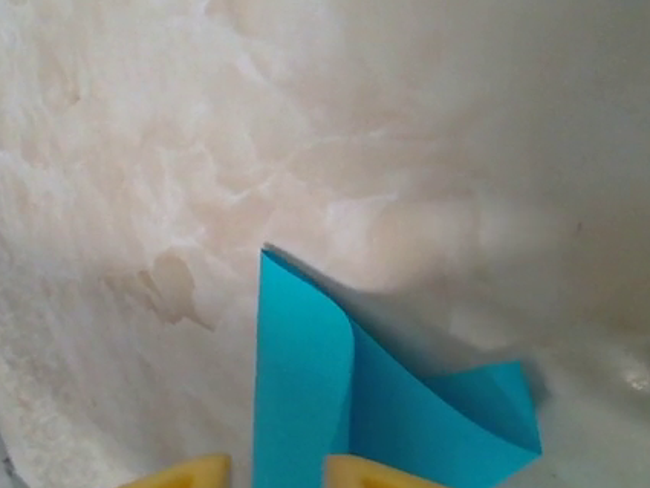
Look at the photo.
The point at column 331, row 332 is at a depth of 14.0 centimeters.
Comparing how far the point at column 375, row 302 and the point at column 557, row 94 are from the camera, the farther is the point at column 375, row 302.
The z-distance from the camera to the point at column 578, row 89 is 8.8 centimeters.
In the real scene, the point at column 375, row 302 and the point at column 528, row 146 are separated by 5.0 centimeters, point to point.
The photo places the point at column 277, row 276 at a depth of 15.1 centimeters.
Seen from the camera, the point at column 640, row 291 lies at a depth of 9.1 centimeters.
From the viewpoint of this photo, the point at column 528, row 146 is 9.6 centimeters away.
